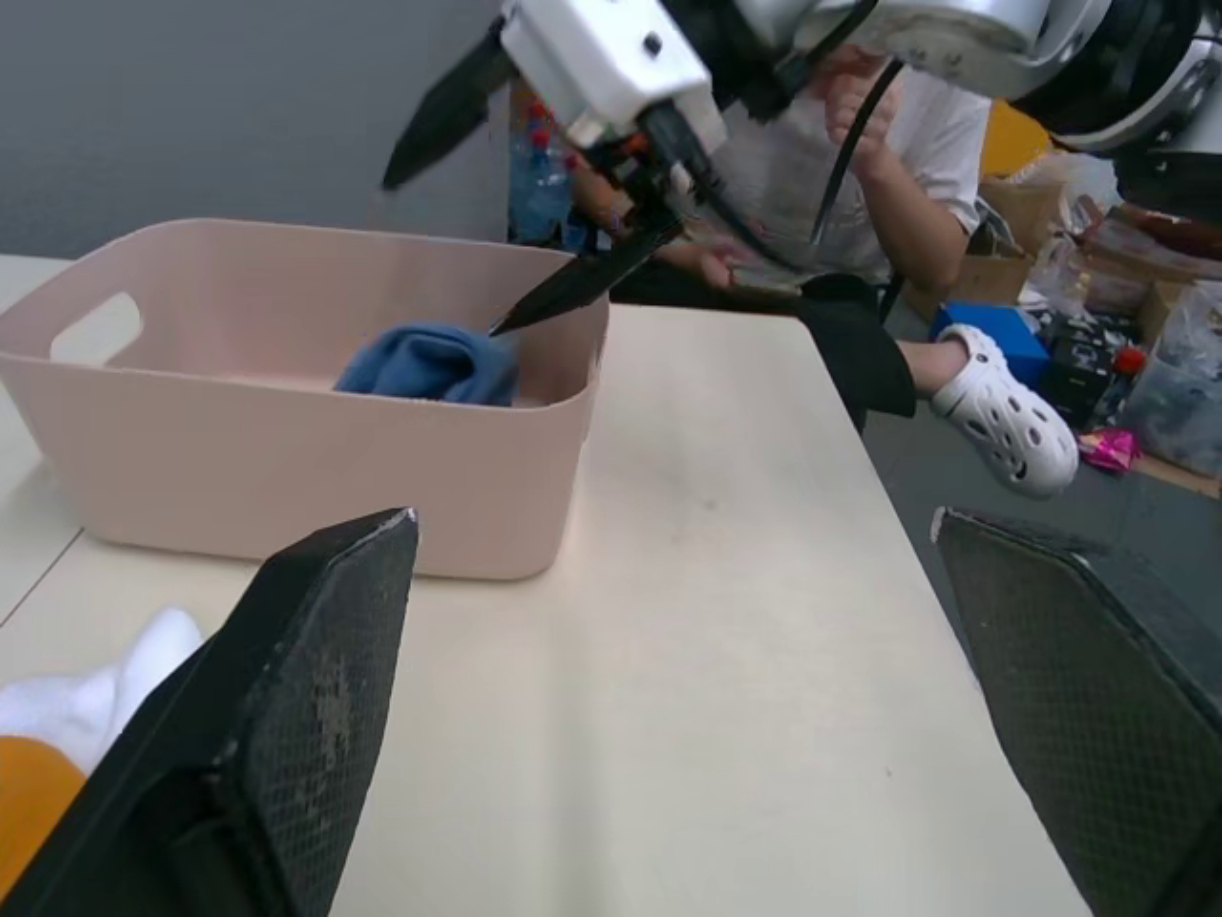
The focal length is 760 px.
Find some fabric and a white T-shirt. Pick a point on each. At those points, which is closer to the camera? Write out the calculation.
Fabric: pixel (430, 362), depth ~ 33.8 cm
White T-shirt: pixel (774, 167), depth ~ 102.1 cm
Compare the depths: 33.8 < 102.1
Closer: fabric
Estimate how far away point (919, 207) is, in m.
1.017
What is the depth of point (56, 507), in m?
0.340
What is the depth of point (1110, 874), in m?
0.067
